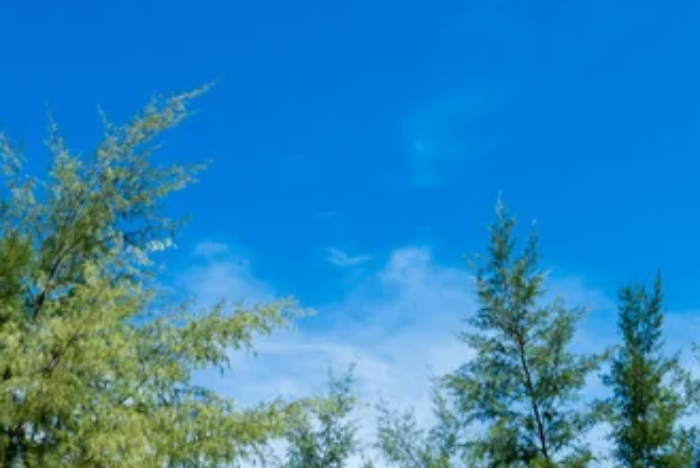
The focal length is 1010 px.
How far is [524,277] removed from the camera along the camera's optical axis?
17841 mm

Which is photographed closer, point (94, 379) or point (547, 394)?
point (94, 379)

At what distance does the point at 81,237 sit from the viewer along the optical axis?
12.8 metres

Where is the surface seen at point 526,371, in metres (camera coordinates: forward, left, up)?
(17.22, -2.99, -2.32)

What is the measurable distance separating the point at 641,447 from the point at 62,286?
935 cm

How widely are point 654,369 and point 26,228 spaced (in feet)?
33.7

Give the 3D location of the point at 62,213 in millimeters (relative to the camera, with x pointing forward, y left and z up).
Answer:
(12923, 3666, 257)

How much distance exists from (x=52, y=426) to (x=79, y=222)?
9.83ft

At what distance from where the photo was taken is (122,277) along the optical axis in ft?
42.7

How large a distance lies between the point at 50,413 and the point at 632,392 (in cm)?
985

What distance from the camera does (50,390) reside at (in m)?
10.2

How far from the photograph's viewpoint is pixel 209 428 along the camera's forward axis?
11212 millimetres

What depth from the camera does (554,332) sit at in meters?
17.3

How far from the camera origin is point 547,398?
1698 centimetres

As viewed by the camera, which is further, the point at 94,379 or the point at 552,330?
the point at 552,330

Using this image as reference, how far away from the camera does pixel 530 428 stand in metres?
17.0

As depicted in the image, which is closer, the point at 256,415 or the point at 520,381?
the point at 256,415

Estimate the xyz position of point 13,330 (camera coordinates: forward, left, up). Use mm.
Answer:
(11096, 3673, -1058)

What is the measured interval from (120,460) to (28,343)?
5.53 ft

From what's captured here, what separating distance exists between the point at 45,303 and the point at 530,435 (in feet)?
28.2

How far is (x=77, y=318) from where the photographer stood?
10.8 meters
